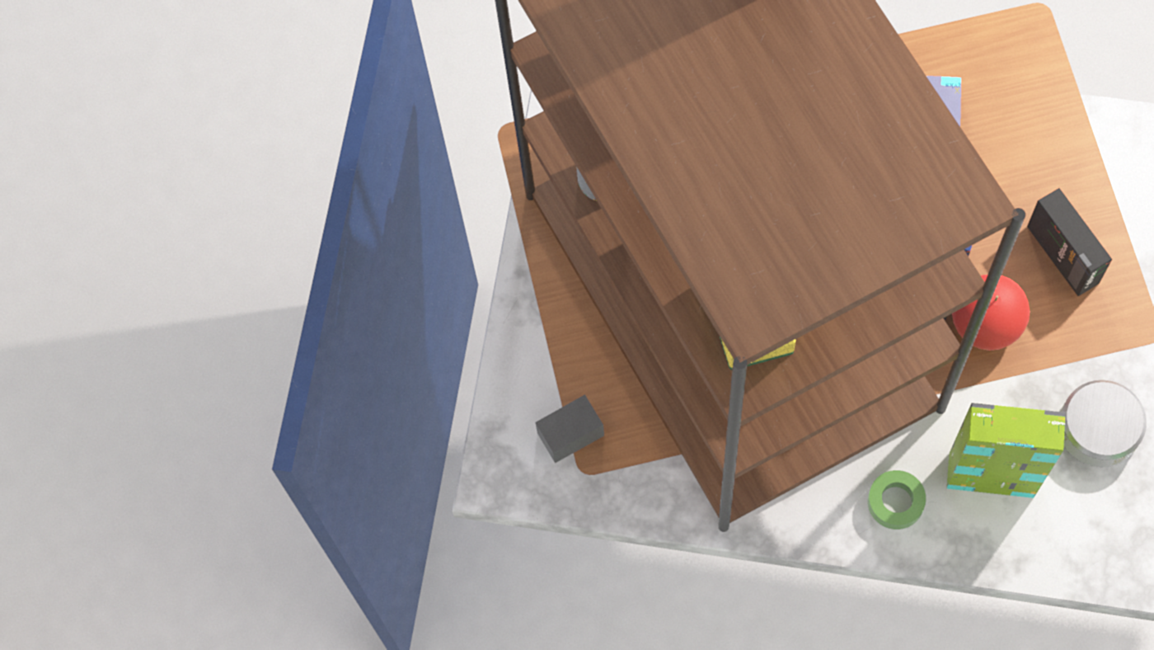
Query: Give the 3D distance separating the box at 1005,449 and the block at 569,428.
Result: about 0.44m
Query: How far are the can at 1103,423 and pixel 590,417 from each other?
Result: about 0.52m
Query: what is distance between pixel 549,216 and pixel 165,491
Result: about 1.11m
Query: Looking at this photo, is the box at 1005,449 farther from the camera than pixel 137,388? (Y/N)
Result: N
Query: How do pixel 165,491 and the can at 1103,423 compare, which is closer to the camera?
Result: the can at 1103,423
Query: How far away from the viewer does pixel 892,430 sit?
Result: about 2.20m
